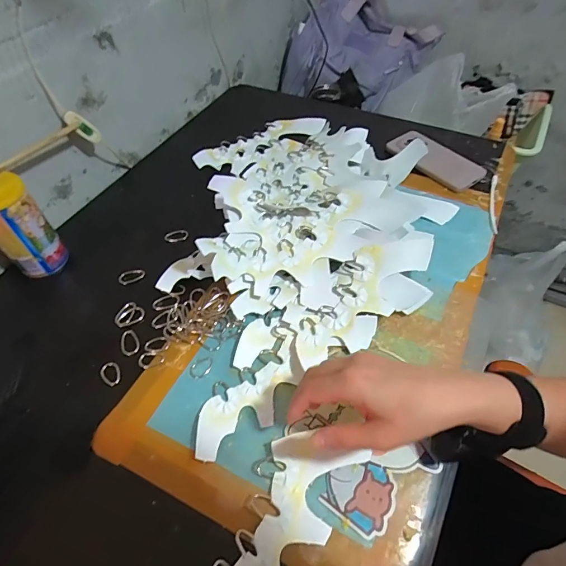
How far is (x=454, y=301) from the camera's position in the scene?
1.609ft

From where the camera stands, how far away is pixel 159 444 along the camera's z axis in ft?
1.289

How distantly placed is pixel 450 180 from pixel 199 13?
21.19 inches

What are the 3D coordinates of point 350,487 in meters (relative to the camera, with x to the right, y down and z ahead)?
(0.064, 0.192, 0.365)

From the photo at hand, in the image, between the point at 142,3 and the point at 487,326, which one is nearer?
the point at 142,3

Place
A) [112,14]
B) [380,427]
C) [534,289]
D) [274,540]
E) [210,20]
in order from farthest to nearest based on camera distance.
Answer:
[534,289] > [210,20] > [112,14] > [274,540] > [380,427]

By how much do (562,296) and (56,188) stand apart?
149.8cm

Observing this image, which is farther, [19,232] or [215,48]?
[215,48]

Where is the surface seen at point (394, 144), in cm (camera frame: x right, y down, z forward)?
(19.7, -24.5, 68.8)

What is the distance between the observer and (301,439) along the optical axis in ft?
1.238

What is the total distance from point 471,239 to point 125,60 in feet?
1.943

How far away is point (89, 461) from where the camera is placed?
0.385 meters

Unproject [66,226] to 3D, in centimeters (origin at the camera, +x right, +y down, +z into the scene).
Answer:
(-34.1, -9.0, 61.3)

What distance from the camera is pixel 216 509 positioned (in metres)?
0.358

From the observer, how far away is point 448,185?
0.637 m

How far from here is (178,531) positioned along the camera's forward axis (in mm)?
348

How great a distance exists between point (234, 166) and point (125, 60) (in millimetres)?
229

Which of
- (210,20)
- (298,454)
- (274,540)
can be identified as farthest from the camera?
(210,20)

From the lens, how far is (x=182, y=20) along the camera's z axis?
2.236 ft

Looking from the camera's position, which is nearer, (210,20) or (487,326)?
(210,20)

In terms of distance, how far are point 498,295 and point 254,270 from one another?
0.815 metres

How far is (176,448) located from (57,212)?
416mm

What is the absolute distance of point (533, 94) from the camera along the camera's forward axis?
1002 millimetres
